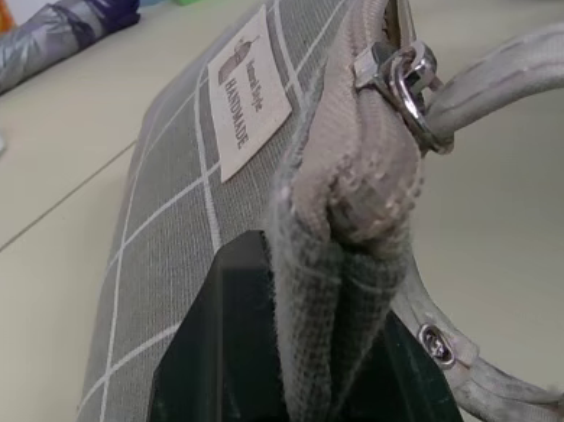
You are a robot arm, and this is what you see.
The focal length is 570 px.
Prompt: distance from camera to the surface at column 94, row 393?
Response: ~134 millimeters

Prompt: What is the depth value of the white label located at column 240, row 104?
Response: ~144 millimeters

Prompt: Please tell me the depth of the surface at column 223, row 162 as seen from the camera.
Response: ~137 millimeters

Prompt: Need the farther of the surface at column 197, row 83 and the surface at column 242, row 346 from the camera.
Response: the surface at column 197, row 83

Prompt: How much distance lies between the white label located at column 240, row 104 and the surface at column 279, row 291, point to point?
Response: ~91 millimeters

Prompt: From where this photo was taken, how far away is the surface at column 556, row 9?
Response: ~301 millimeters

